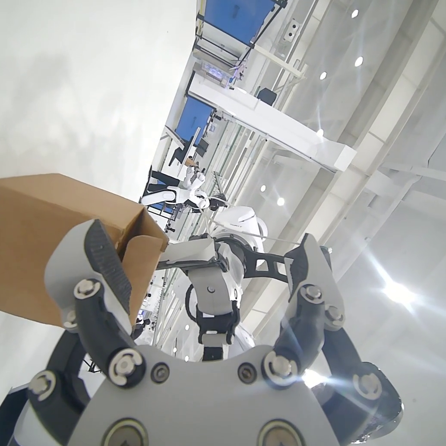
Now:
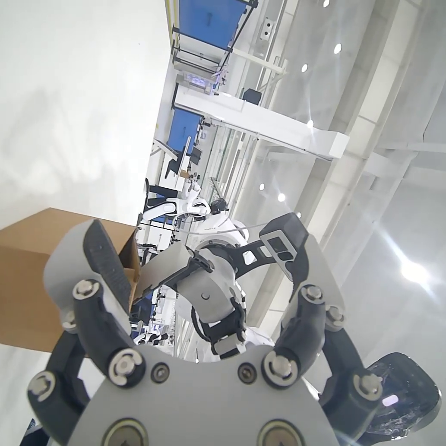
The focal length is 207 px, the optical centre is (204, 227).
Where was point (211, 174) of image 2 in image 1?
[215, 168]
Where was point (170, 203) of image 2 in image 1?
[170, 191]
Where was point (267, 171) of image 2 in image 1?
[271, 174]
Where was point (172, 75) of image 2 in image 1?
[190, 62]
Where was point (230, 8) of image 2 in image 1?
[258, 4]
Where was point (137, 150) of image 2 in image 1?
[147, 133]
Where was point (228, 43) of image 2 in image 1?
[251, 38]
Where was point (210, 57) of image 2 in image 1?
[231, 50]
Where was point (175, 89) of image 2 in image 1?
[191, 77]
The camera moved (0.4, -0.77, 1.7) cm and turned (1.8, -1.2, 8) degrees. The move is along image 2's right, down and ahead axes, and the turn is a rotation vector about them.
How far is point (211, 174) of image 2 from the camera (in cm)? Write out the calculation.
Match in image 1: (215, 168)
Lens distortion: small
Without the rotation = (215, 168) rotated by (-1.8, 1.2, -8) degrees = (211, 174)
Disparity in x = 211 − 211 = 0 px, too small to triangulate
Estimated depth ≈ 641.1 cm
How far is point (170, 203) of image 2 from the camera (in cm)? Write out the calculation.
Match in image 1: (170, 191)
Lens distortion: small
Without the rotation = (170, 191) rotated by (-1.8, 1.2, -8) degrees = (170, 202)
Disparity in y = 202 − 203 = -1 px, too small to triangulate
Estimated depth ≈ 296.5 cm
